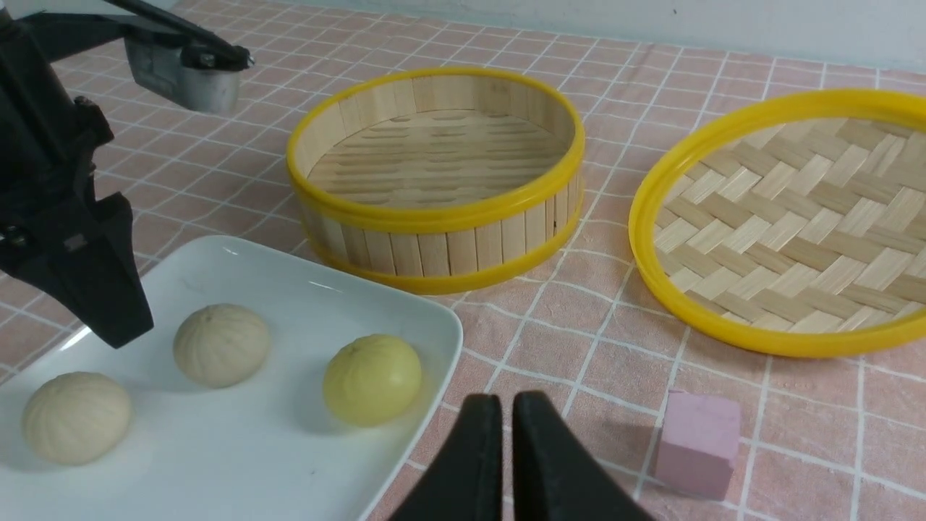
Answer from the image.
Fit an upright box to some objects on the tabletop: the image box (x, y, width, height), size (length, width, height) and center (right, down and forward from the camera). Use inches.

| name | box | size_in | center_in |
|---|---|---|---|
| pink block | [654, 389, 87, 112] | [1.4, 1.3, 1.4] | [4.5, 3.6, 12.7] |

